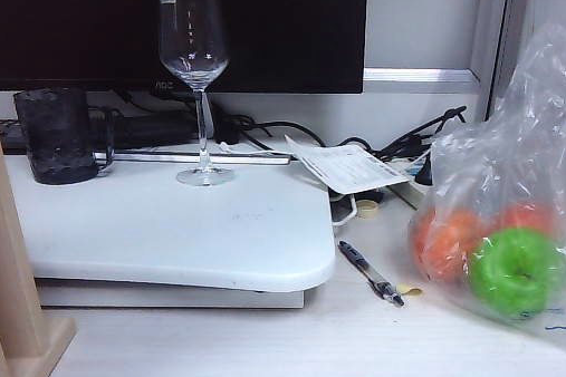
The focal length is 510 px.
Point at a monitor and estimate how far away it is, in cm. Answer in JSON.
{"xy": [291, 44], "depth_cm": 67.9}
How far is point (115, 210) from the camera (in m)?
0.54
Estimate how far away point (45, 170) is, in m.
0.60
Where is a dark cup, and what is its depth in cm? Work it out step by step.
Position in the image: (53, 114)
Opposite edges: (48, 89), (66, 183)
Size in pixels = √((66 - 48)² + (183 - 89)²) = 96 px
Physical size ≈ 10.8 cm
Depth = focal length · physical size / size in pixels = 510 · 10.8 / 96 = 57.4 cm
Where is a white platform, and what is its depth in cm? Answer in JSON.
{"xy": [256, 231], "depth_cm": 49.9}
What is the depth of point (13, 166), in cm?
67.0
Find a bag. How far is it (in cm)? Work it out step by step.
Position in the image: (497, 239)
Opposite edges: (503, 321), (519, 61)
Size in pixels = √((519 - 503)² + (321 - 61)²) = 260 px
Physical size ≈ 22.1 cm
Depth = focal length · physical size / size in pixels = 510 · 22.1 / 260 = 43.4 cm
